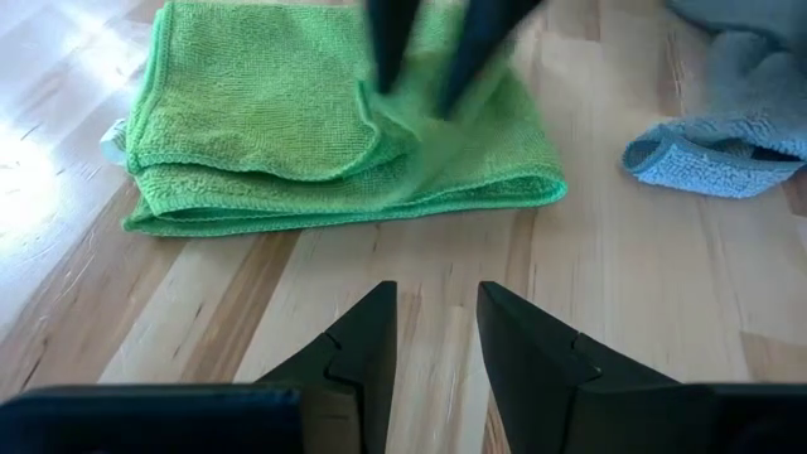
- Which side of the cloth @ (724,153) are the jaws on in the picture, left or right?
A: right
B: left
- B: left
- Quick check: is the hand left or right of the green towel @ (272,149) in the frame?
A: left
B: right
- B: right
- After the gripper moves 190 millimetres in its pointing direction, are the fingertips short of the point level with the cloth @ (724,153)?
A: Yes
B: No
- B: No
